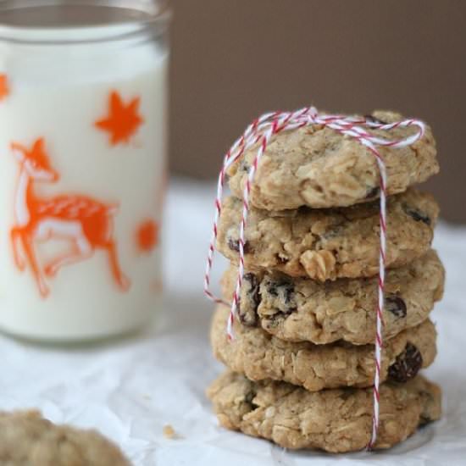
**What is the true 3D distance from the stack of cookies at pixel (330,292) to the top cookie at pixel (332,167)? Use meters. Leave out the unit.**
0.042

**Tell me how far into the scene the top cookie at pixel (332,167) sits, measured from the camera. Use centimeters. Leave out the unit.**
42.4

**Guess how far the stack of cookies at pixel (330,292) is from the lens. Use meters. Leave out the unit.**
0.443

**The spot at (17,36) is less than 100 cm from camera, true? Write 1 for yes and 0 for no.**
1

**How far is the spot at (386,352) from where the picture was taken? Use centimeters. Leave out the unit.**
45.3

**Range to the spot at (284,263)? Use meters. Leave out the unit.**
0.436

